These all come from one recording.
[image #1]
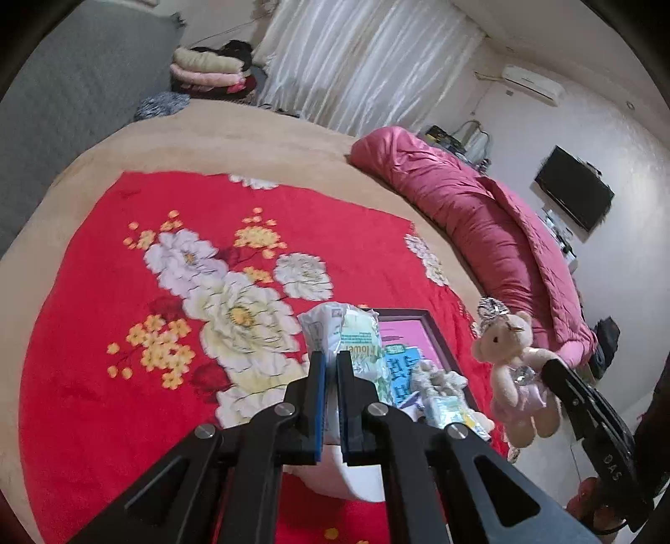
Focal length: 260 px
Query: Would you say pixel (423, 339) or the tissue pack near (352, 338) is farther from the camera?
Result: Pixel (423, 339)
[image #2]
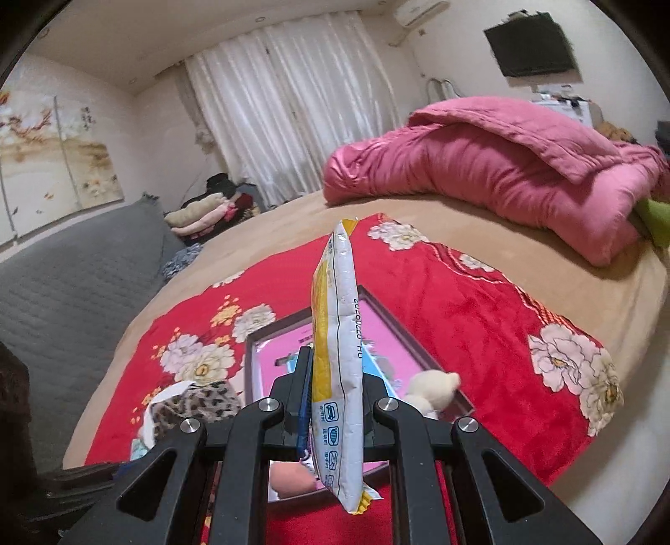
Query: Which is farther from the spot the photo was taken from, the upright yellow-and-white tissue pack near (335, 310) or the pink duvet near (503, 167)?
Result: The pink duvet
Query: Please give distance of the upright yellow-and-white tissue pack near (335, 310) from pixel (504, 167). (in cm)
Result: Approx. 59.9 centimetres
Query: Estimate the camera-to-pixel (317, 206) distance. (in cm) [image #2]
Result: Approx. 135.4 centimetres
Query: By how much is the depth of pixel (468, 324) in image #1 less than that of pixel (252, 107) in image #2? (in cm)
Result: 167.0 centimetres
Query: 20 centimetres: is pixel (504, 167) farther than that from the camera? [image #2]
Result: Yes
